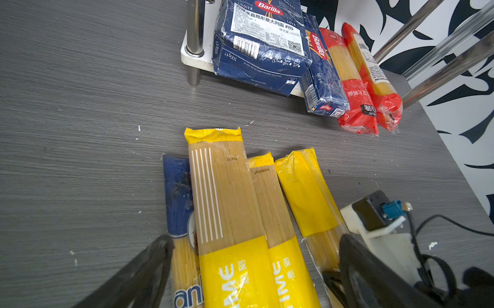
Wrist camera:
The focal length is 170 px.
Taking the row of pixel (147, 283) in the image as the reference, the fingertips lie above it.
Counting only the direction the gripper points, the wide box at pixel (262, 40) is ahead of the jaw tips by 220 mm.
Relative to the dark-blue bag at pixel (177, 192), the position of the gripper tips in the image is lower.
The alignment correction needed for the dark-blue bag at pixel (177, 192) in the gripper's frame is 95 mm left and 61 mm down.
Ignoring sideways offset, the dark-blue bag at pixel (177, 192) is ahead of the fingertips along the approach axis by 115 mm.
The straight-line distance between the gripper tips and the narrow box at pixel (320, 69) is 307 mm.
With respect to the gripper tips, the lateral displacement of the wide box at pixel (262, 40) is 15 mm right.
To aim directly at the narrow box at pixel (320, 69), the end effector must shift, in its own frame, up.
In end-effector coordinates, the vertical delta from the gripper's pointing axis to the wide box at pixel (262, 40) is 105 mm up.
